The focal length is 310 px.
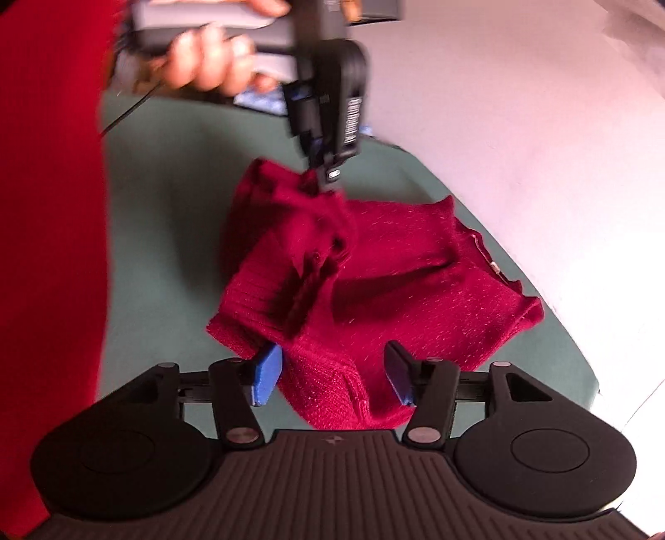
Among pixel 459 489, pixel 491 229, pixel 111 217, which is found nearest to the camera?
pixel 459 489

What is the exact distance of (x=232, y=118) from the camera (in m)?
0.426

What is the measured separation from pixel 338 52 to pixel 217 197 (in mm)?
178

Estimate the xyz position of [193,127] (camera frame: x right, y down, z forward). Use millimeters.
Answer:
(-193, -198, 352)

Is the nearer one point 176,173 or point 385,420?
point 385,420

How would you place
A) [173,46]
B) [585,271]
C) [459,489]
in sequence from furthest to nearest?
[585,271]
[173,46]
[459,489]

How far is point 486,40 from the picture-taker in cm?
57.8

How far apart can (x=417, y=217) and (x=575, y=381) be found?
38.0 centimetres

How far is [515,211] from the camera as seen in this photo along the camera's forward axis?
24.99 inches

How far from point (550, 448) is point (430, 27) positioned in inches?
41.03

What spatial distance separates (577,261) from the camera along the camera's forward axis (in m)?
0.529

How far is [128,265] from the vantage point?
182mm

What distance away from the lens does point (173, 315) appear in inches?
6.99

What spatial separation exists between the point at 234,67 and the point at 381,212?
24.2 cm

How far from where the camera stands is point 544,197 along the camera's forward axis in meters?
0.575

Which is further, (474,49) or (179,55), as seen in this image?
(474,49)

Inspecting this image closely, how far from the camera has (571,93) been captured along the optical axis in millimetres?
461

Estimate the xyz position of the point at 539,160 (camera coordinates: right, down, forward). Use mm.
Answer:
(467, -262, 567)

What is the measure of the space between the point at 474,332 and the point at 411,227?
6.11 inches

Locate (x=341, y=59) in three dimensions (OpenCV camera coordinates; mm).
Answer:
(3, -132, 156)

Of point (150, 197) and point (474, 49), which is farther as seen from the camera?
point (474, 49)

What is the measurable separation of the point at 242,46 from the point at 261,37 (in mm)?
17

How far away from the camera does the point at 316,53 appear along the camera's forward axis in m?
0.174
